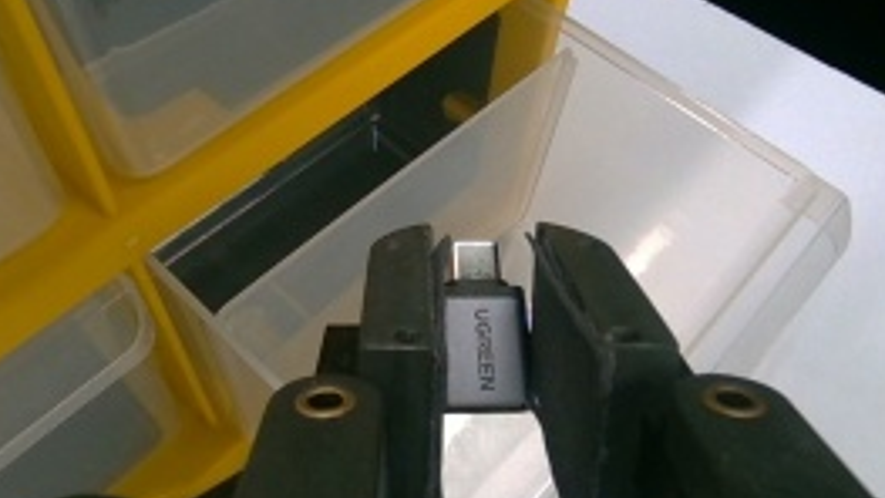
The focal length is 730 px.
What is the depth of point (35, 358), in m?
0.124
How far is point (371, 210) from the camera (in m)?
0.159
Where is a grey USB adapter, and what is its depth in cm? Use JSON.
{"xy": [482, 304], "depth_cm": 9.2}
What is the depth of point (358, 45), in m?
0.153
